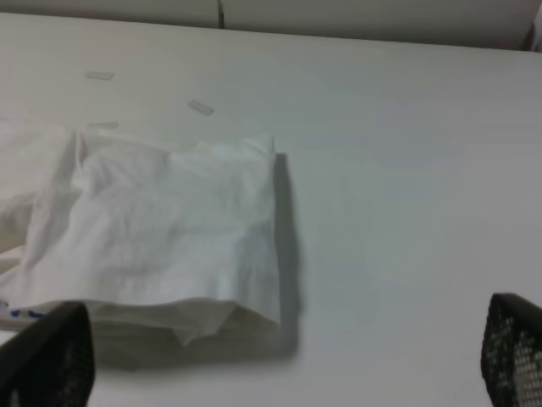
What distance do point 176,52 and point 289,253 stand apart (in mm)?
342

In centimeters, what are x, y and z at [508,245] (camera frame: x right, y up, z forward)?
(20.6, -3.4, 44.3)

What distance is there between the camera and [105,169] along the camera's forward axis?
428 millimetres

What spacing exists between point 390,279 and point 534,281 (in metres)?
0.115

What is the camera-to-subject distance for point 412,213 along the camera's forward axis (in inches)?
18.40

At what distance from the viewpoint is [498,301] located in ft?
0.374

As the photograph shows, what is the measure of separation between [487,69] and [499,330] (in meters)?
0.584

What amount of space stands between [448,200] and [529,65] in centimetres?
26.9

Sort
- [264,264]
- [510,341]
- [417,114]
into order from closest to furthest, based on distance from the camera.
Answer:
[510,341] → [264,264] → [417,114]

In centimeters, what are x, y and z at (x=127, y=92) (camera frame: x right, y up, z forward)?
(-16.1, 12.9, 58.5)

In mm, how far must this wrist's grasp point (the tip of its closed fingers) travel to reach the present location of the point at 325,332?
278

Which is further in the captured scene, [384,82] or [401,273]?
[384,82]

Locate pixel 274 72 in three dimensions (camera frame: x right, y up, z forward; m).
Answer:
(0.007, 0.161, 0.618)

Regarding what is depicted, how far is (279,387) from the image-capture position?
0.358 m

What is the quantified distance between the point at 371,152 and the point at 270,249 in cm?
19.3

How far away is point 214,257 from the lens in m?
0.366

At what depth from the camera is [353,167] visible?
508 millimetres

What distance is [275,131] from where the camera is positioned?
1.784 ft

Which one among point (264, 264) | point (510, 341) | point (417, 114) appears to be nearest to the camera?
point (510, 341)

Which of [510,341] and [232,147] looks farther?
[232,147]

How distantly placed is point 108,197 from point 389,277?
0.235 metres

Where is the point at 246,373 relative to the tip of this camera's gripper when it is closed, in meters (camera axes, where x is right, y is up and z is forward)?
(-0.021, -0.088, 0.245)

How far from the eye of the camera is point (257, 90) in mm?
594

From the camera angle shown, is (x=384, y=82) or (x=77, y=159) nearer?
(x=77, y=159)

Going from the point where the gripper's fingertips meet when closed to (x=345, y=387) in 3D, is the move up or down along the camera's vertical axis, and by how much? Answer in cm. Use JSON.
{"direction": "down", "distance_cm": 9.6}

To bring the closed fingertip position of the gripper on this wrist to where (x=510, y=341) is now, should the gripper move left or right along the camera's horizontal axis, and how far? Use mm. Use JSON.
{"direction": "right", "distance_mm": 46}

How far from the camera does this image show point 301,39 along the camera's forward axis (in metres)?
0.667
